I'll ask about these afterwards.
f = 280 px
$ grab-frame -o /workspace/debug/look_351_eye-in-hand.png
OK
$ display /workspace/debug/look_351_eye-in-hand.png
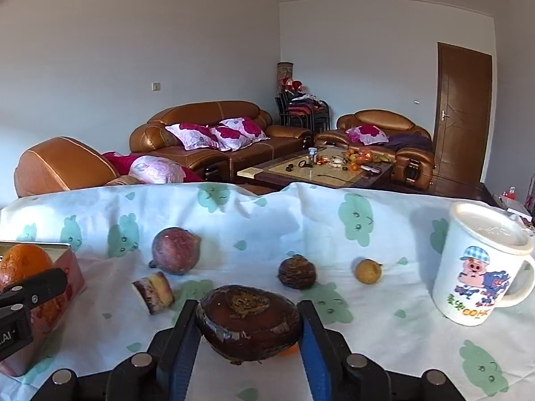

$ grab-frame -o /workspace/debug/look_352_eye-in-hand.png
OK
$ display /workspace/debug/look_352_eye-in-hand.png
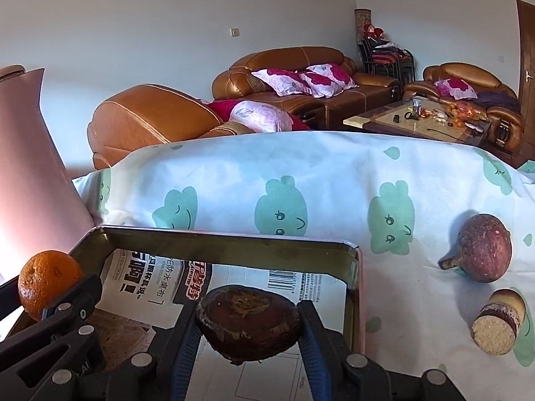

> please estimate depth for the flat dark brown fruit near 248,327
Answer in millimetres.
About 94 mm.
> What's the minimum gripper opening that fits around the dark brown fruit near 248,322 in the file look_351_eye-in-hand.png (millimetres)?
Probably around 39 mm.
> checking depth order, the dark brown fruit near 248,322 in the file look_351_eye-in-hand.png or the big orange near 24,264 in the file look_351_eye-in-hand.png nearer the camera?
That's the dark brown fruit.
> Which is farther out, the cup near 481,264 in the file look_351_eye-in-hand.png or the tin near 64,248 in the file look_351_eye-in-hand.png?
The tin lies farther out.
